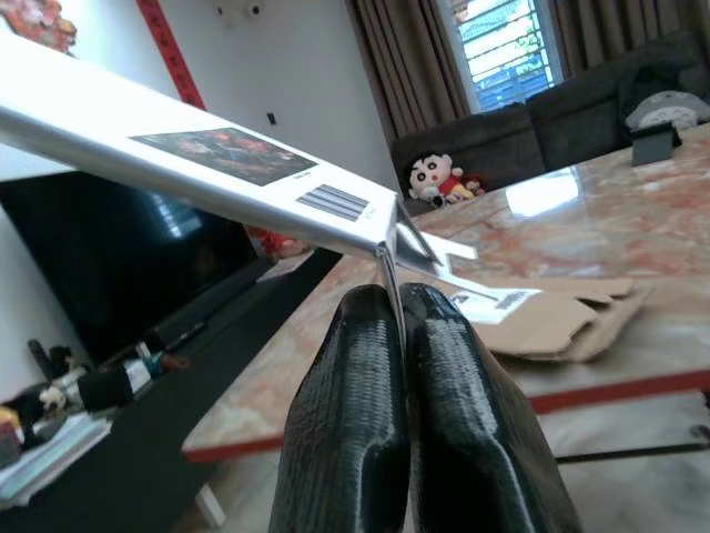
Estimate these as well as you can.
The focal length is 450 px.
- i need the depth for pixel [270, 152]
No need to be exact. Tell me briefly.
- Roughly 12 centimetres from the viewpoint.
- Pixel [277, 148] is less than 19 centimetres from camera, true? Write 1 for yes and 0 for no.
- 1
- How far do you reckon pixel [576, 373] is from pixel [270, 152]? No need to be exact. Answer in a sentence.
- The distance is about 29 centimetres.
